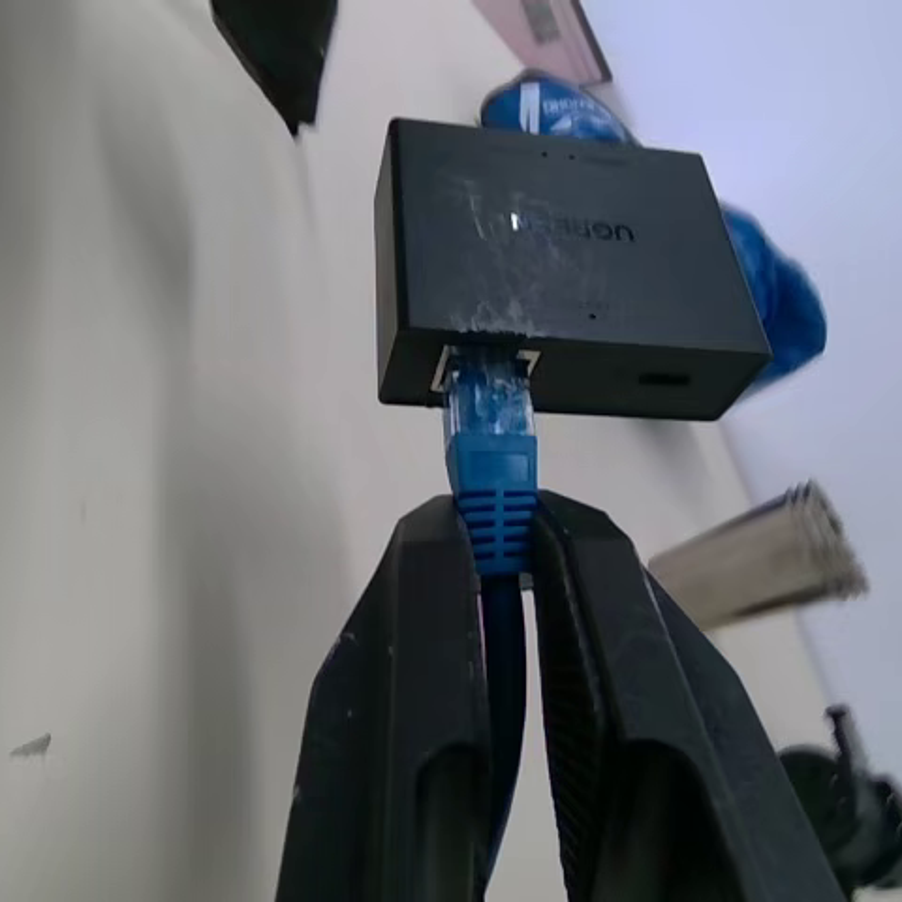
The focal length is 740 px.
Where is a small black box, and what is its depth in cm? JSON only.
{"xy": [581, 254], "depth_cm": 10.6}
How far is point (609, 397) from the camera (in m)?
0.11
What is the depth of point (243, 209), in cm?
24.9
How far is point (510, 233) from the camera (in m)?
0.10
